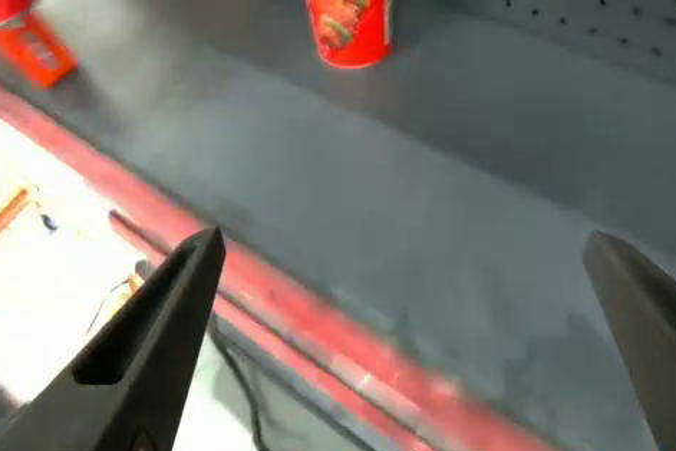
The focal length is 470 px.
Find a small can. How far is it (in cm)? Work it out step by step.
Location: (352, 22)
Edge pixels: (313, 34), (391, 34)
Apparent size = 391 − 313 = 78 px
Actual size ≈ 6.3 cm
Distance from the camera = focal length × actual size / apparent size = 470 × 6.3 / 78 = 38.0 cm
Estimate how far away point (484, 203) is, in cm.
32.5
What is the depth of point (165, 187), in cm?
35.8
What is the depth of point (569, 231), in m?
0.308
